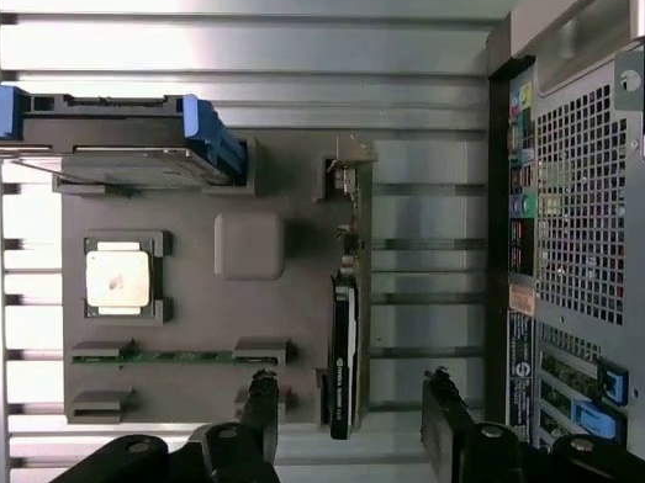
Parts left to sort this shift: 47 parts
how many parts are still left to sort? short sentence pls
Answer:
There are 47 parts left to sort.
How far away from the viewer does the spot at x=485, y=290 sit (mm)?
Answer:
Approx. 342 millimetres.
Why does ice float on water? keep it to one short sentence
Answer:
Ice floats because it is less dense than liquid water.
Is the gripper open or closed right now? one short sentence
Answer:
The gripper is open.
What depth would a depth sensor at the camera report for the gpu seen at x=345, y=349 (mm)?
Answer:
Approx. 271 millimetres.
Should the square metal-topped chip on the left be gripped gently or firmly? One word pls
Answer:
Gently
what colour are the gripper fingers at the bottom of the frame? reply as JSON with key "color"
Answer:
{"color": "black"}
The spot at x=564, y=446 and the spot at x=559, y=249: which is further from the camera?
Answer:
The spot at x=559, y=249.
